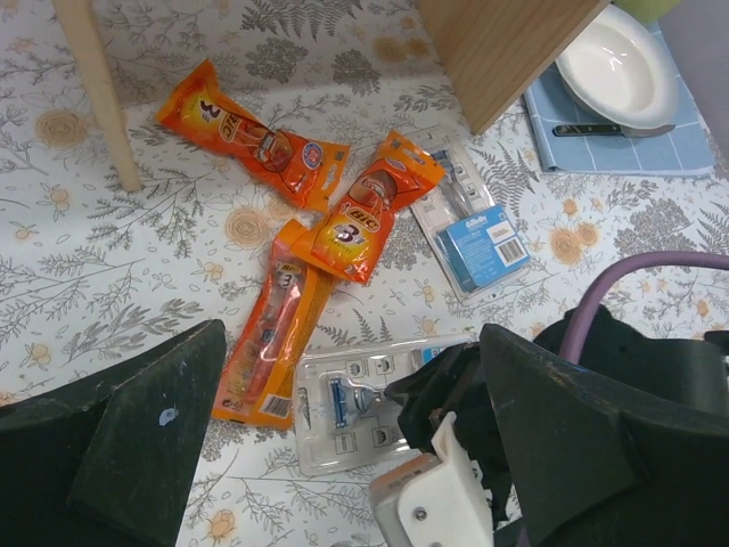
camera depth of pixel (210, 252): 40 centimetres
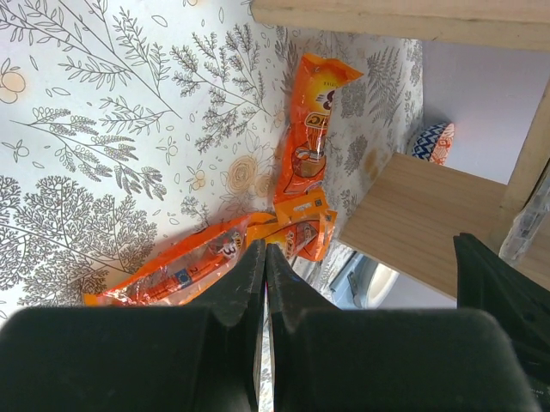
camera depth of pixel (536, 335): 25 centimetres
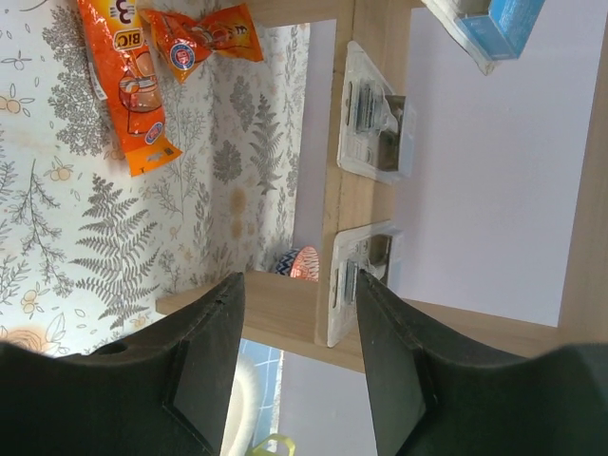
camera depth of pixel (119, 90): 33 centimetres
